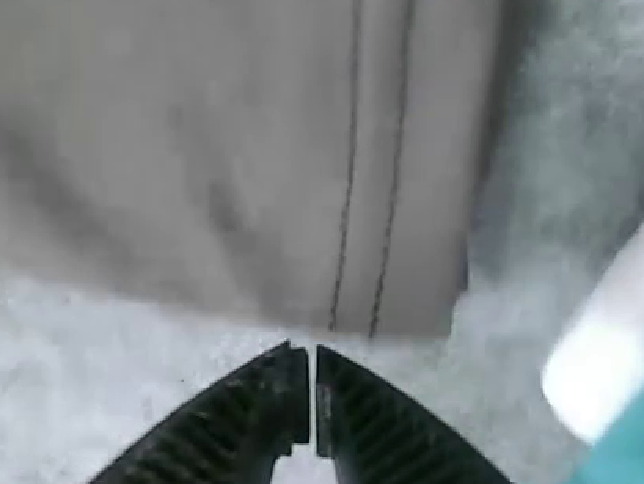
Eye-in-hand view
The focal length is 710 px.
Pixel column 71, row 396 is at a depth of 8 in.
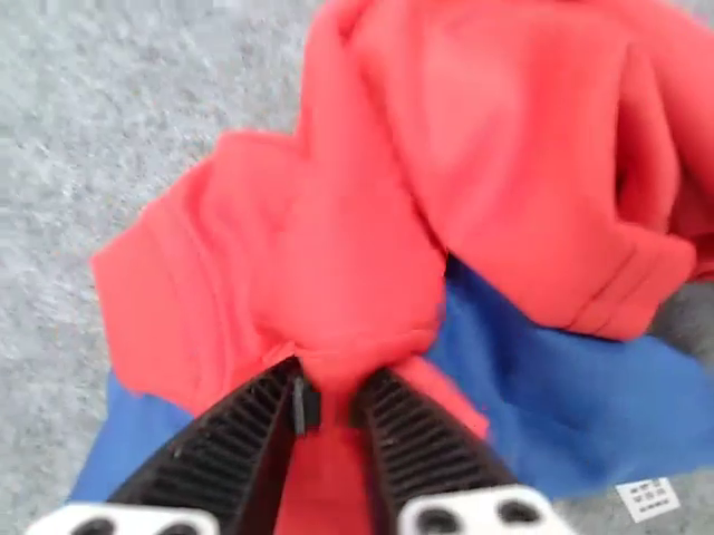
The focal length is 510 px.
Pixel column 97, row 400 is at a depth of 7 in.
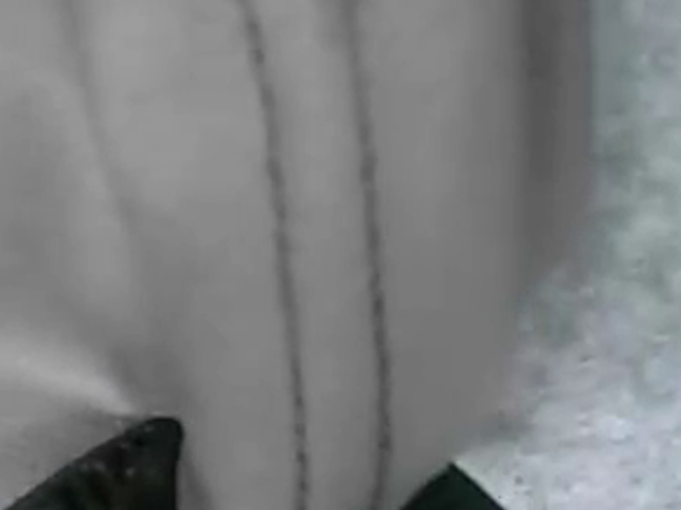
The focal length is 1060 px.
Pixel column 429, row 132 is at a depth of 4 in.
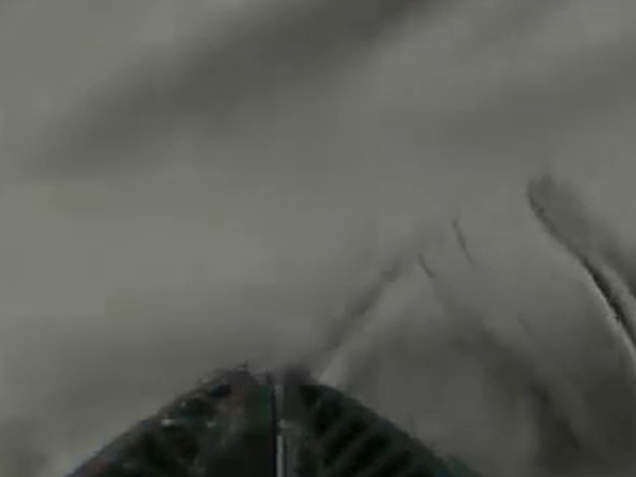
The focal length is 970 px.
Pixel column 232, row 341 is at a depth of 6 in.
